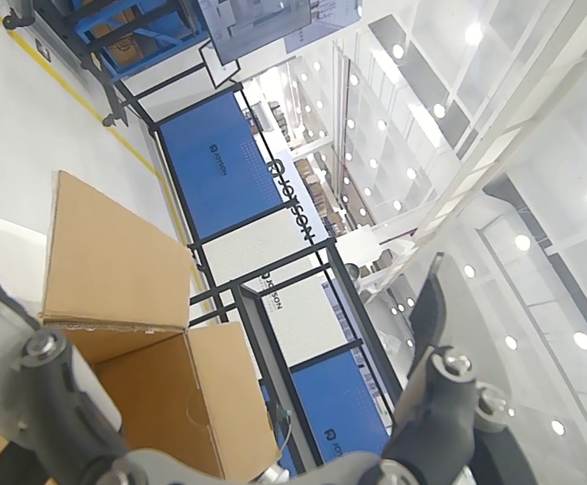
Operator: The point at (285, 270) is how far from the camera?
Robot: 3.21 m
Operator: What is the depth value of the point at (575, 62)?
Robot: 4.52 m
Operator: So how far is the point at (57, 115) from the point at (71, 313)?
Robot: 2.17 m
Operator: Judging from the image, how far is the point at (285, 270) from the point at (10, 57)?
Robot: 2.36 m
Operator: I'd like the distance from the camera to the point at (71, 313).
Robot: 0.27 m
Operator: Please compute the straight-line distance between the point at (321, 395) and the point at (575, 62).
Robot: 4.85 m
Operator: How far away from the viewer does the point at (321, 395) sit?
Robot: 3.01 m
